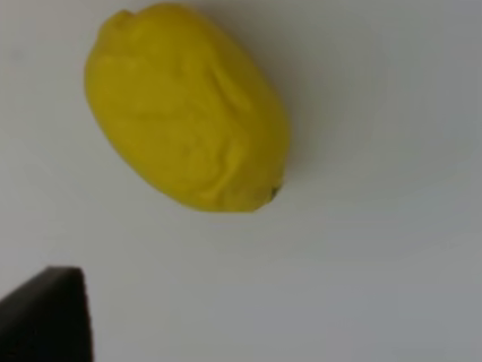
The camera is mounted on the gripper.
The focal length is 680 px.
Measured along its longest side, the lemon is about 3.5 in.
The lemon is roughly 2.2 in across.
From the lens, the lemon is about 8.9 in away.
